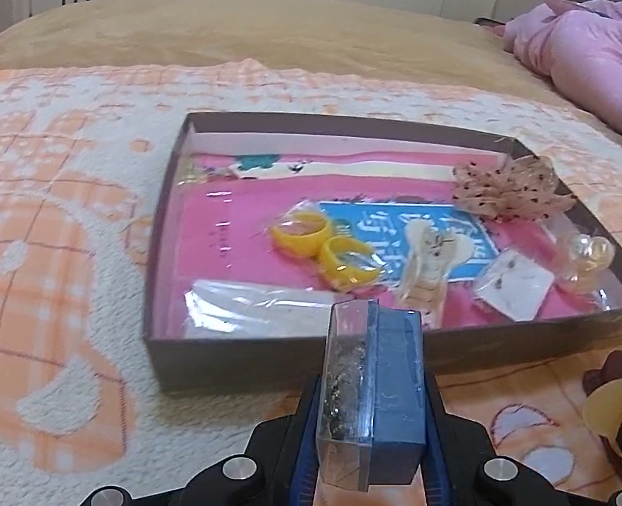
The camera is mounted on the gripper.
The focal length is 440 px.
Find the shallow brown tray and give the pixel. Not visible? Then just say 'null'.
[296, 351]
Please compute the straight-line distance between the dotted scrunchie at [506, 188] and point [103, 157]. Report lengths in metres. Not visible? Then just say 'null'.
A string stretched from the dotted scrunchie at [506, 188] to point [103, 157] would measure 0.327 meters.
